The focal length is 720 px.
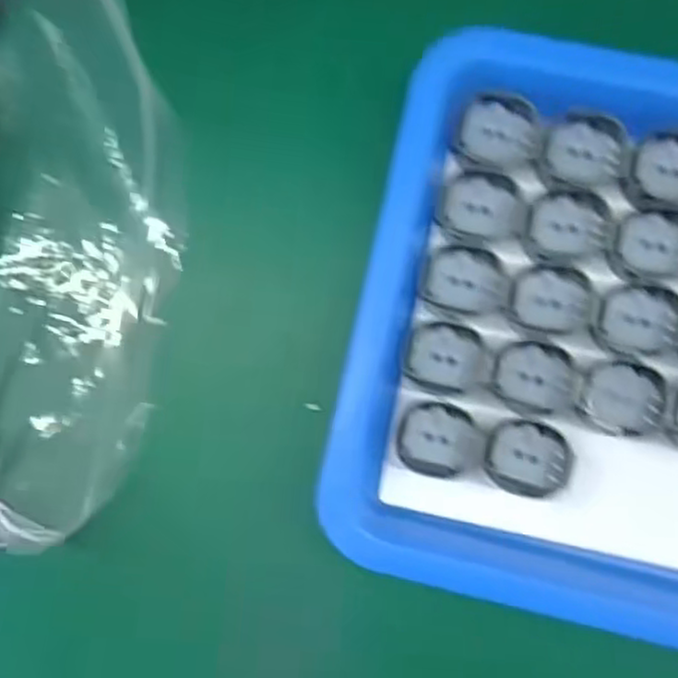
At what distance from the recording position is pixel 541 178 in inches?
9.55

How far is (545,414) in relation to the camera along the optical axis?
234 millimetres

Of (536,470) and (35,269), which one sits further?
(35,269)

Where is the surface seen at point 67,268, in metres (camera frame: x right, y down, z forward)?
(-0.098, -0.025, 0.260)

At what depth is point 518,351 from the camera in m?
0.238

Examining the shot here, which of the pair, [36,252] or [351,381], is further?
[36,252]

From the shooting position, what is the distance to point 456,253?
0.798 ft

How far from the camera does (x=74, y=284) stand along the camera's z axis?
26.0cm

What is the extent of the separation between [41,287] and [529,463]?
0.181m

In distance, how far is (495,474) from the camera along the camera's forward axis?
0.775 ft

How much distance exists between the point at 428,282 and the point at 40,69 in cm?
16.3

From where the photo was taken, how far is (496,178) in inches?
9.56

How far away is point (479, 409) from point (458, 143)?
9.0cm

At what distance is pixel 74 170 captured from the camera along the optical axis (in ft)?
0.858

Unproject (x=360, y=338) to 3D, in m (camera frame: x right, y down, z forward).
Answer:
(0.007, 0.000, 0.228)

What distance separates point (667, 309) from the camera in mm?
235

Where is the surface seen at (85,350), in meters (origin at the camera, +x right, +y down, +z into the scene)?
(-0.092, 0.004, 0.260)

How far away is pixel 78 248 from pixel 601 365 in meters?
0.187

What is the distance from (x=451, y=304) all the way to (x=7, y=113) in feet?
0.582

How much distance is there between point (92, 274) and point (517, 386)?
156 millimetres

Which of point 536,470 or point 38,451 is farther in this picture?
point 38,451
